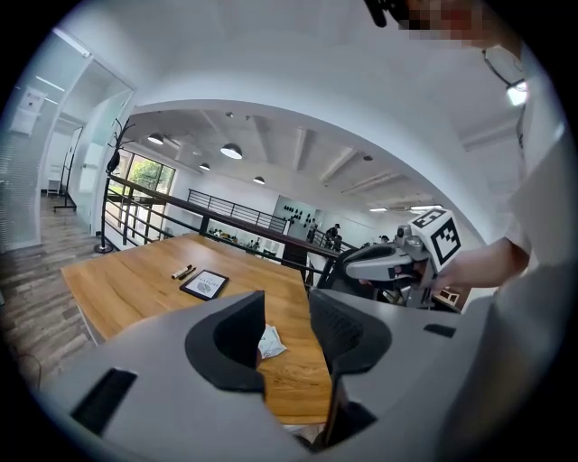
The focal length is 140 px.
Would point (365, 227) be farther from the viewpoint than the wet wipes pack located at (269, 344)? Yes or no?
yes
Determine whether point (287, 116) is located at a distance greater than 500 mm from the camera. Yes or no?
yes
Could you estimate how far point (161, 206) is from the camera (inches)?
about 208.7 in
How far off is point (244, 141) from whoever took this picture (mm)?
about 4959 mm
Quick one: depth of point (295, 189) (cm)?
about 703.7 cm
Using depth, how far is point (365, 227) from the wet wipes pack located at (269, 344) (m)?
about 8.557 m
